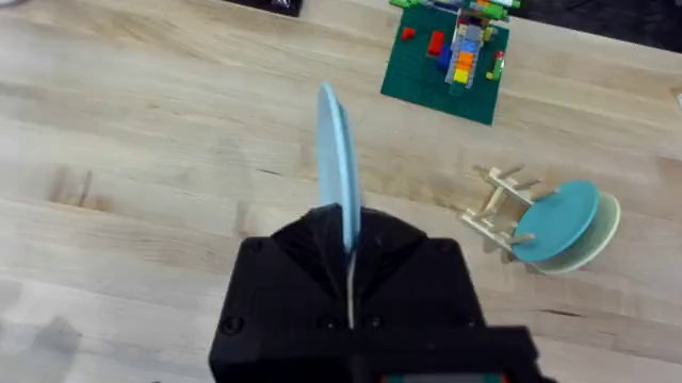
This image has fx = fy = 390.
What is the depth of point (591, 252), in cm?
39.1
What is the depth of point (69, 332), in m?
0.434
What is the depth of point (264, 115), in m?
0.517
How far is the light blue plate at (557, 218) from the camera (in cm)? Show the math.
Actual size ≈ 11.2 cm
Edge pixels: (518, 258), (592, 184)
Size in the image = √((592 - 518)² + (258 - 184)²) = 105 px
Depth = focal length · actual size / size in the image = 390 · 11.2 / 105 = 41.6 cm
